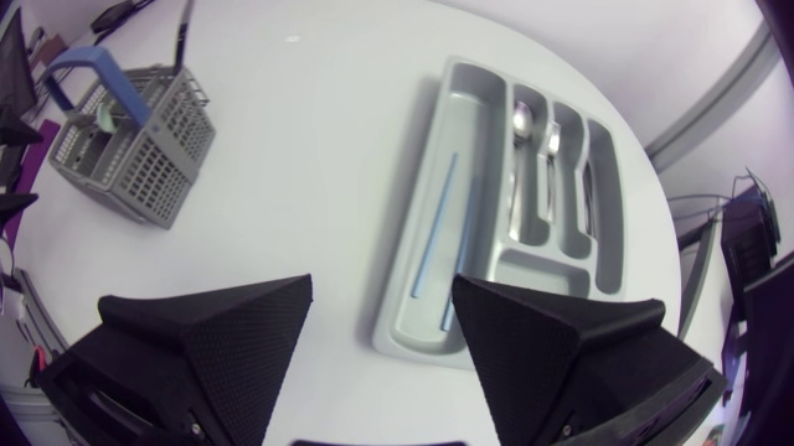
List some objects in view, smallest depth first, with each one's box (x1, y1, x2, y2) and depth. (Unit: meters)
1. gray cutlery tray: [373, 57, 625, 369], 0.326 m
2. silver spoon: [509, 100, 533, 240], 0.341 m
3. silver spoon: [547, 121, 561, 222], 0.347 m

